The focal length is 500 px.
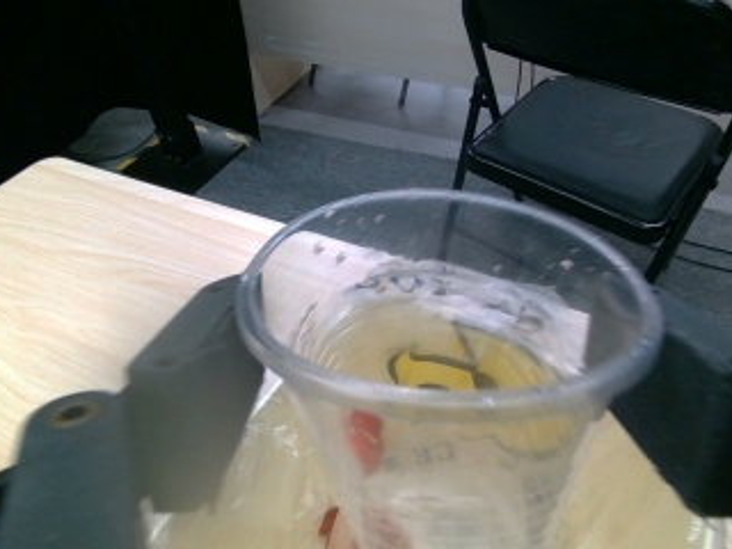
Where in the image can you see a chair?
(607, 126)

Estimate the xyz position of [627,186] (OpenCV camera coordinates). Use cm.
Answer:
(47.2, -15.9, 87.8)

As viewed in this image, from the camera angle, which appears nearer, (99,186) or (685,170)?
(99,186)

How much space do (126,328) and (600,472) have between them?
38.3cm

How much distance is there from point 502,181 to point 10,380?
829mm

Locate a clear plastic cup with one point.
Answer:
[447,378]

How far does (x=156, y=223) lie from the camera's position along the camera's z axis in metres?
0.521

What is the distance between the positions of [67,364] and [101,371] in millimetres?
32

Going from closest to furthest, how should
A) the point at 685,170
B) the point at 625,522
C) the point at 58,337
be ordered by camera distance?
the point at 625,522 < the point at 58,337 < the point at 685,170

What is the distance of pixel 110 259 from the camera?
488 millimetres

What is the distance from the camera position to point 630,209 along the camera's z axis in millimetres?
845

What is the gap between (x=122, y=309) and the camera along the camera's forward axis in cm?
44.4

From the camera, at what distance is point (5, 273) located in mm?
483

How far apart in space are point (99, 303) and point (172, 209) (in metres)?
0.131

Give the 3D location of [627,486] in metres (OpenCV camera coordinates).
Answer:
(0.169, 0.136, 0.313)

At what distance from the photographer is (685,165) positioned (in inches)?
35.86

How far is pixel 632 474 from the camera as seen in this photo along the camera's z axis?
317 millimetres

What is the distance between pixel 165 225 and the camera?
1.699 ft
